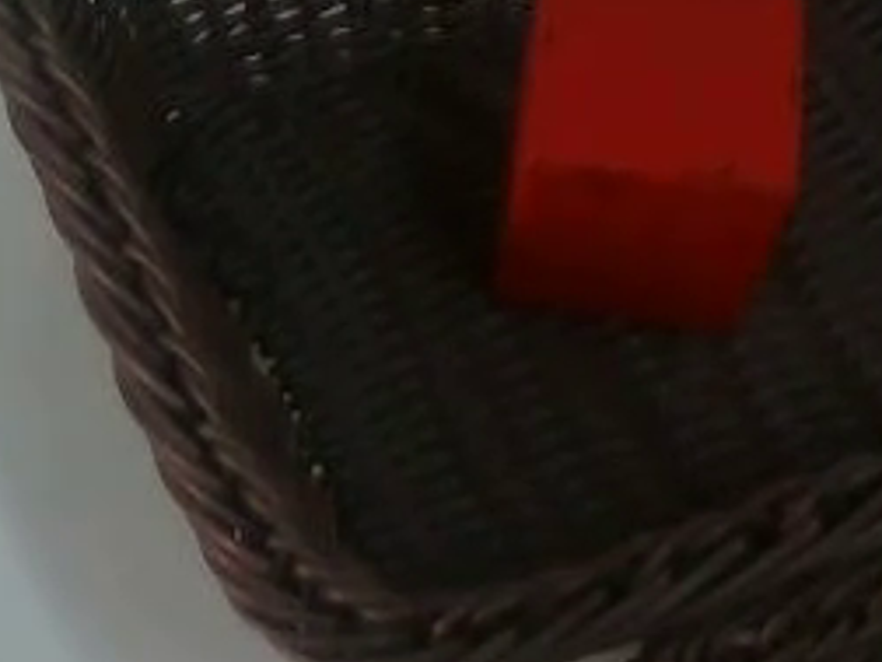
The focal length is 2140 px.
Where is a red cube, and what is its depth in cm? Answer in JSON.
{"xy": [659, 106], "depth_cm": 39.9}
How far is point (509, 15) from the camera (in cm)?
48.0
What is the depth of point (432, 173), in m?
0.457
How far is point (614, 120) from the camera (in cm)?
39.8
